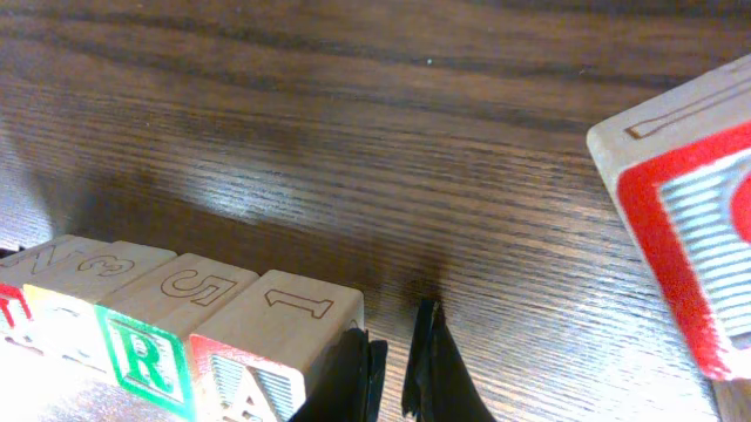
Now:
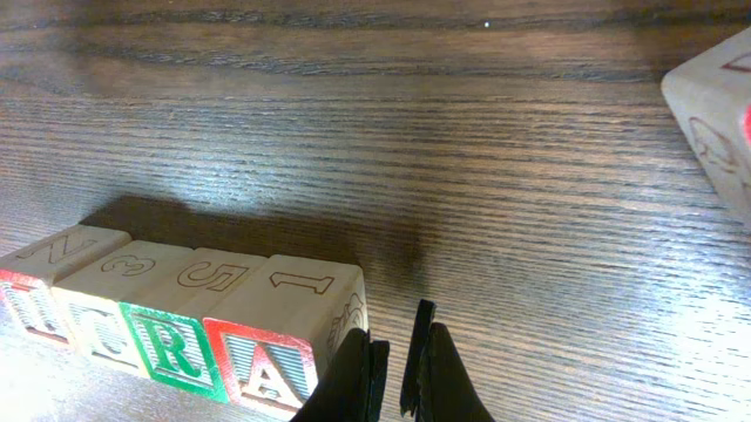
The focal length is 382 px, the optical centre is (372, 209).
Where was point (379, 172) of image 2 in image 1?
[326, 192]
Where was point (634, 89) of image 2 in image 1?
[562, 139]
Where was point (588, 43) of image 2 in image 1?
[522, 90]
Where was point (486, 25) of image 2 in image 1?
[429, 62]
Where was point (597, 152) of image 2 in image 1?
[528, 195]
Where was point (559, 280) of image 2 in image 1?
[489, 315]
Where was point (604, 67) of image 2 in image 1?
[536, 114]
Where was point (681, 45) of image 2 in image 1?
[605, 102]
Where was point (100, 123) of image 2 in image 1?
[67, 114]
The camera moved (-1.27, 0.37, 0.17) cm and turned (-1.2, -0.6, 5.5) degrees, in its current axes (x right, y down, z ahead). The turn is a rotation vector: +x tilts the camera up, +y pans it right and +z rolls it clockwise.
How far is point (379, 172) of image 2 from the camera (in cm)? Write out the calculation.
In image 1: (326, 192)
Lens distortion: small
Corrected for the turn = (326, 192) rotated by (1.2, 0.6, -5.5) degrees = (328, 188)
Disparity in x = 328 - 379 = -51 px
Pixels from centre = 328 - 372 = -44 px
Depth = (focal length × move right - pixels from centre × move ahead) / disparity = (382 × (-1.27) - (-44) × 0.17) / (-51) = (-485.14 - (-7.48)) / (-51) = -477.66 / (-51) = 9.4 cm
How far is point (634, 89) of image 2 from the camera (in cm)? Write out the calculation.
In image 1: (562, 139)
Lens distortion: small
Corrected for the turn = (562, 139) rotated by (1.2, 0.6, -5.5) degrees = (560, 112)
Disparity in x = 560 - 634 = -74 px
Pixels from centre = 560 - 372 = 188 px
Depth = (focal length × move right - pixels from centre × move ahead) / disparity = (382 × (-1.27) - 188 × 0.17) / (-74) = (-485.14 - 31.96) / (-74) = -517.1 / (-74) = 7.0 cm
